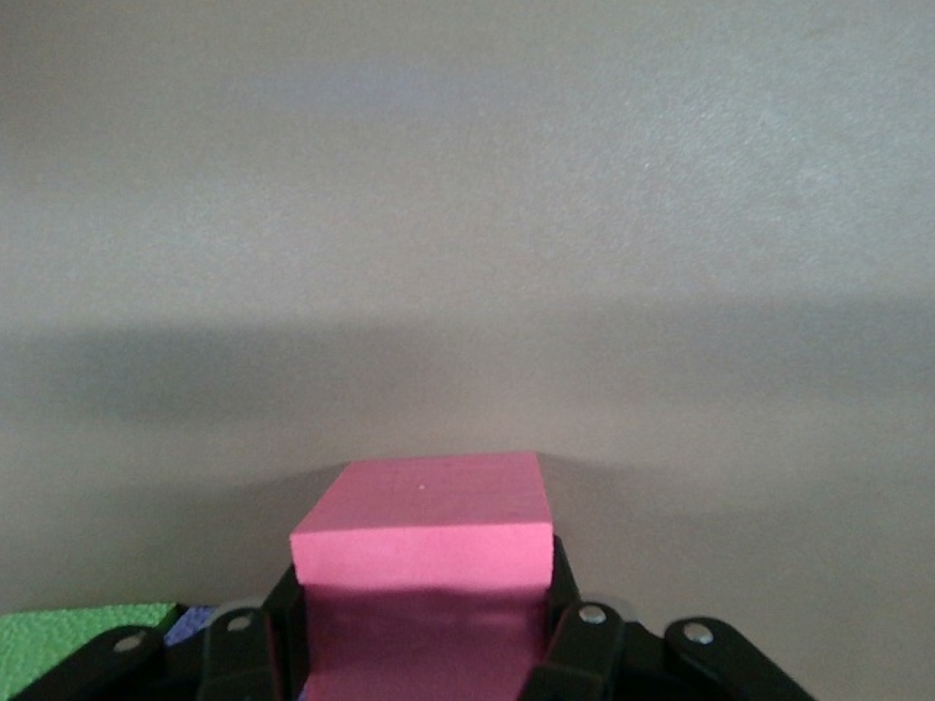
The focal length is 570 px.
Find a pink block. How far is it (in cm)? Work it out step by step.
Pixel: (424, 554)
Edge pixels: (298, 576), (550, 576)
Size in the image = 550 - 298 = 252 px
Actual size ≈ 5.7 cm
Distance from the camera = focal length · actual size / size in the image = 570 · 5.7 / 252 = 12.9 cm
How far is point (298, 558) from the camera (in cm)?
12.6
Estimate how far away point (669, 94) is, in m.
0.165
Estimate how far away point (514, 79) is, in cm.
16.5
